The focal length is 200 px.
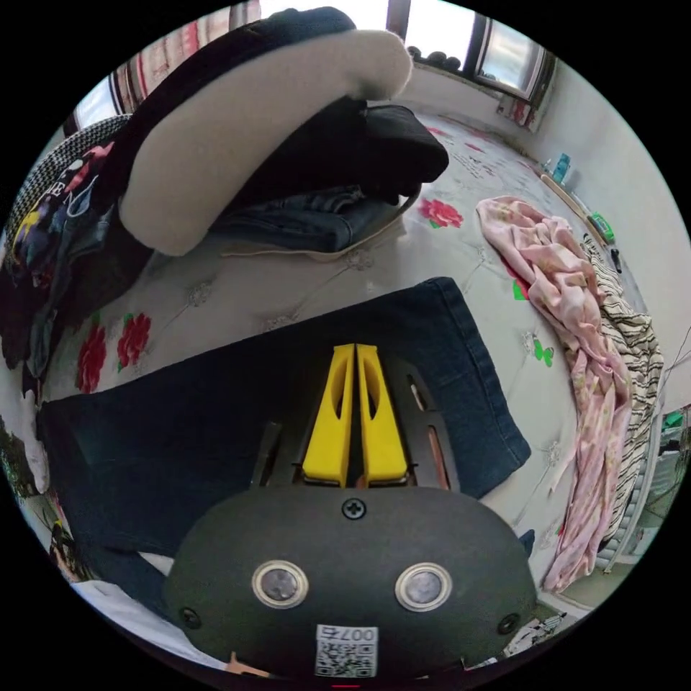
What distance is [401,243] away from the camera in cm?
23.1

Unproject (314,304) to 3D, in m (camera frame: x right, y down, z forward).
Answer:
(-0.033, -0.048, 0.202)

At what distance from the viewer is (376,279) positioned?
213 mm

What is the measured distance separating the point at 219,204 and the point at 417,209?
10.72 inches

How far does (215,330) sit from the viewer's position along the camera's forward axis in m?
0.193

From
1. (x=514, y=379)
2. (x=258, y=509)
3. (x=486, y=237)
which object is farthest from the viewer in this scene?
(x=486, y=237)

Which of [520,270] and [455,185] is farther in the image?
[455,185]

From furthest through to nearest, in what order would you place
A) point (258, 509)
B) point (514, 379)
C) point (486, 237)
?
point (486, 237) → point (514, 379) → point (258, 509)

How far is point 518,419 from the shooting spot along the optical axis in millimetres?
168

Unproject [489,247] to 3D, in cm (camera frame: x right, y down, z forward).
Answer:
(22.1, -15.9, 24.0)

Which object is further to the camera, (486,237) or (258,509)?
(486,237)

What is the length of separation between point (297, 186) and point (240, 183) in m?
0.067

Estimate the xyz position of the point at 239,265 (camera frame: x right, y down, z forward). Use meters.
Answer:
(-0.134, -0.107, 0.218)

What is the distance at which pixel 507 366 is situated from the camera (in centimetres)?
18.6

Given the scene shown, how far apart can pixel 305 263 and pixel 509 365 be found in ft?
0.864

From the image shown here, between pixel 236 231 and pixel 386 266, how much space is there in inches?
7.97

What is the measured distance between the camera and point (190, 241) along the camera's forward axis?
6.30 inches

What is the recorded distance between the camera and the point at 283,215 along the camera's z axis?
0.651ft

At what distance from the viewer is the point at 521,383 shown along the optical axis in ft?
0.590

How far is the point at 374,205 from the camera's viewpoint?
215 mm

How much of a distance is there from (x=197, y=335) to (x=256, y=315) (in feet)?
0.252

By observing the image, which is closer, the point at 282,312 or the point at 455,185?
the point at 282,312

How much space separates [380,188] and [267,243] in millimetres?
155
